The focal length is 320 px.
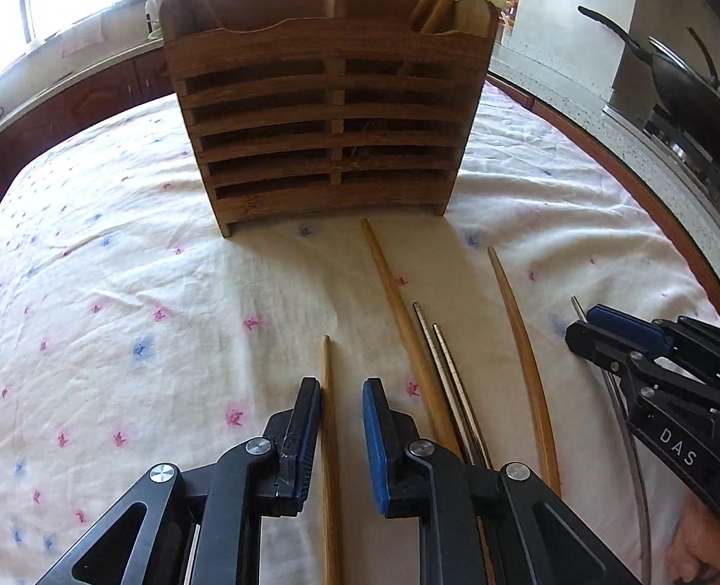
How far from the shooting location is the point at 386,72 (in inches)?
4.63

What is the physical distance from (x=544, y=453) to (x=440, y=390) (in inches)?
2.33

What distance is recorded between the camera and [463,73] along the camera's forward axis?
4.77 inches

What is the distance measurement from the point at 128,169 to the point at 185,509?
0.924 feet

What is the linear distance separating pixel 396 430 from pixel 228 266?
0.391ft

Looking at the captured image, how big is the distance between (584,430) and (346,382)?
0.402 feet

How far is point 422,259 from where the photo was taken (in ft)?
0.563

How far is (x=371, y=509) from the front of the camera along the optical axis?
0.320 feet

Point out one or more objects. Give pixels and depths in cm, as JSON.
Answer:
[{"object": "wooden chopstick", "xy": [330, 485], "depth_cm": 10.2}]

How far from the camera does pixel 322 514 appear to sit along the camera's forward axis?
9.5 cm

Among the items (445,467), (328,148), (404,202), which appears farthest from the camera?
(404,202)

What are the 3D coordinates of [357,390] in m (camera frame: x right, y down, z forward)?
(-0.001, 0.040, 0.126)

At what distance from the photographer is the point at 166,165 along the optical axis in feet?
0.709

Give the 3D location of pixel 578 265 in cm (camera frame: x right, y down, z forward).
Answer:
(15.4, -2.1, 18.6)

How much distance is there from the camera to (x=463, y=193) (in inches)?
8.43

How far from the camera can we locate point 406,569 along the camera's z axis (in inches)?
3.28

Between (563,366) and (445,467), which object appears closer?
(445,467)

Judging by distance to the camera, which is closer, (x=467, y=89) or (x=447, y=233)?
(x=467, y=89)
